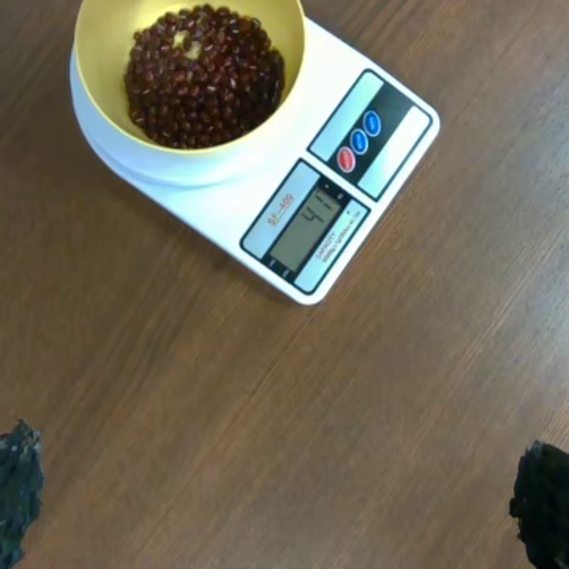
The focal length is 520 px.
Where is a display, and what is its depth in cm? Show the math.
Position in the image: (320, 211)
Endpoints: (282, 262), (329, 196)
Apparent span = sqrt((329 - 282)^2 + (262 - 196)^2) = 81 px
True span: about 5.0 cm
Distance = focal length * true span / apparent span = 520 * 5.0 / 81 = 32.1 cm
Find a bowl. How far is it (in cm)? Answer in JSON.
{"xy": [171, 158], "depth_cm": 26.8}
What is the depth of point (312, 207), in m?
0.319
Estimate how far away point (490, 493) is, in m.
0.323
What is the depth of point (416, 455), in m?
0.325
